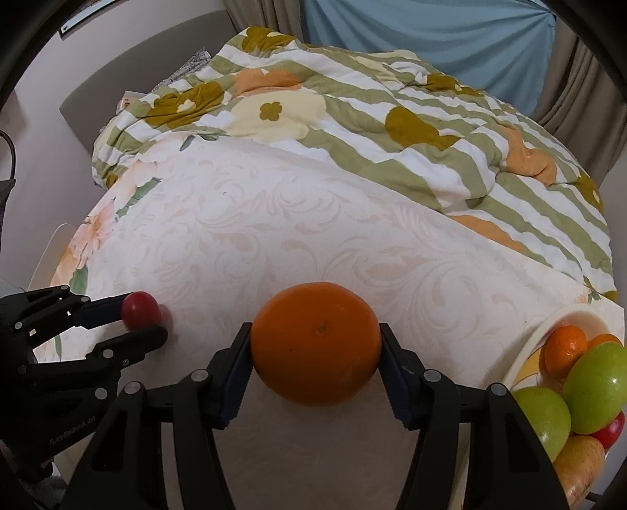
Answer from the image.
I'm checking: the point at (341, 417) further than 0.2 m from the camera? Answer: no
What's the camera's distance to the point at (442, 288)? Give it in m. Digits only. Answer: 0.138
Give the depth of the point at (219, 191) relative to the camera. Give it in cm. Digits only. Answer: 19.7
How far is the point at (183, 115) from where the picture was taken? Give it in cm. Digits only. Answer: 65.8
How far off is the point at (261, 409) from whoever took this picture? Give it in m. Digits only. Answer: 0.120
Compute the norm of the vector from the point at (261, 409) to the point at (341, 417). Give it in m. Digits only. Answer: 0.046
